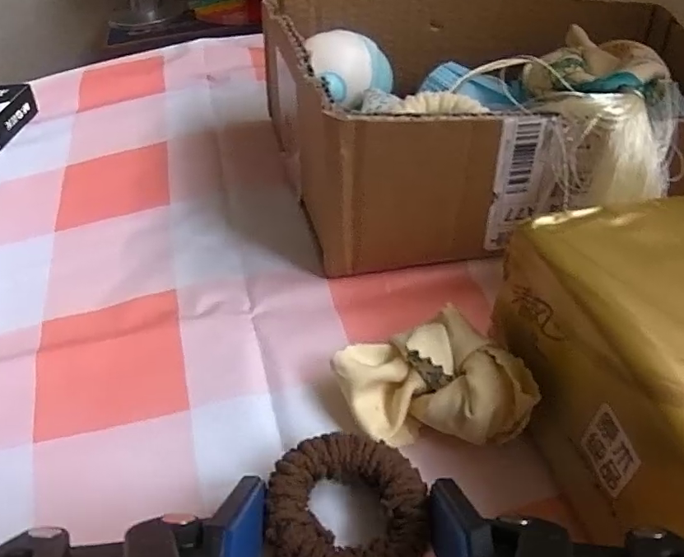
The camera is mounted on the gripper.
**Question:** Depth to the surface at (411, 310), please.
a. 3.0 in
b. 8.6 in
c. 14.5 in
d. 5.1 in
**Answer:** b

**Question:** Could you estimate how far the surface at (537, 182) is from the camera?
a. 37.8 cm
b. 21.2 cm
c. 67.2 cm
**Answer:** b

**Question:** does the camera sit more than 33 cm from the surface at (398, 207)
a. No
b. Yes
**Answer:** a

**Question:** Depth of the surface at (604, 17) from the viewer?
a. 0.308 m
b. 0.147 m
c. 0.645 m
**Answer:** a

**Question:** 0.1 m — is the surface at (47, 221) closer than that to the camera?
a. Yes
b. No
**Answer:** b

